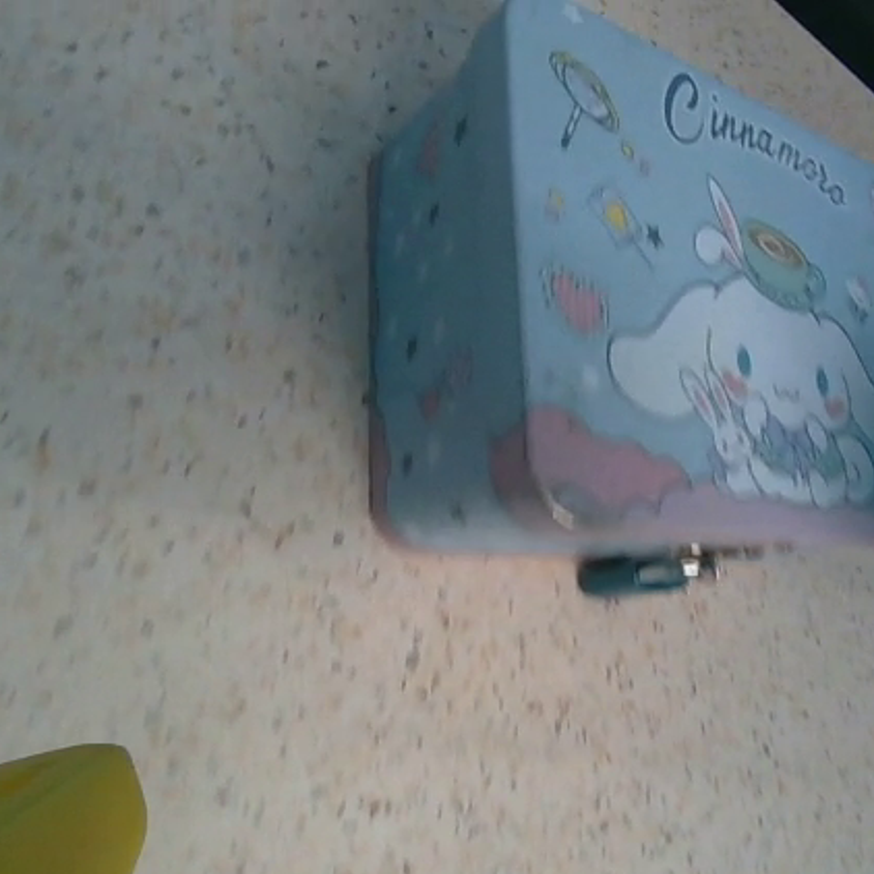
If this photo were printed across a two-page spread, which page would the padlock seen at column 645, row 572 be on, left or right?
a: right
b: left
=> a
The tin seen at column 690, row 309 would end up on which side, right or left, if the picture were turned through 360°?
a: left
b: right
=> b
